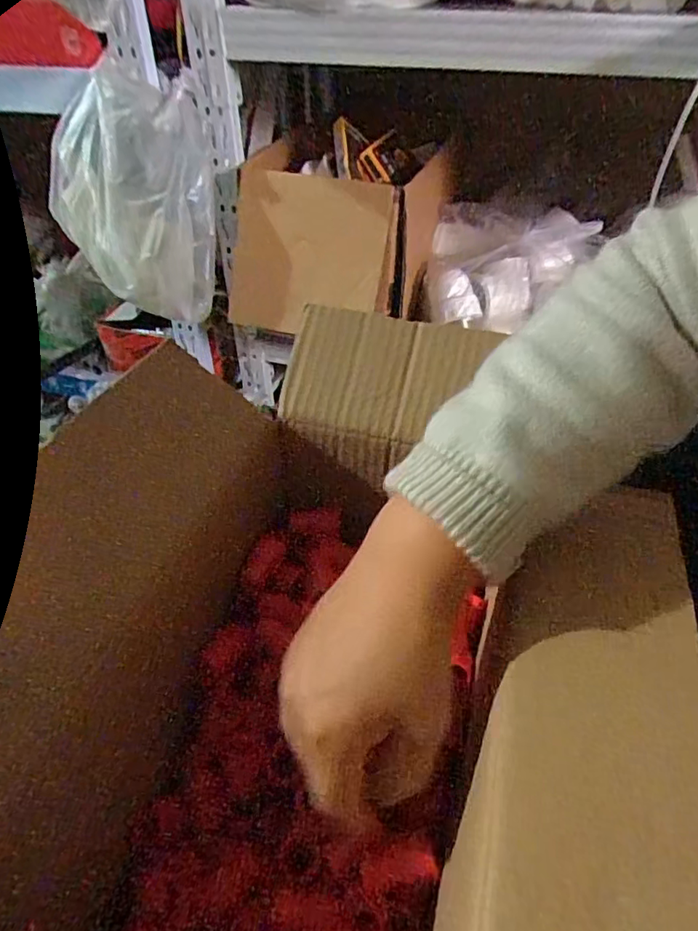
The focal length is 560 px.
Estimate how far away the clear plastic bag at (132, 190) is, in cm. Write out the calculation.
Edges: (135, 72), (135, 306)
Real size ~ 30.4 cm
Size in the image = 306 - 72 = 234 px
Distance from the camera = focal length * real size / size in the image = 560 * 30.4 / 234 = 72.8 cm
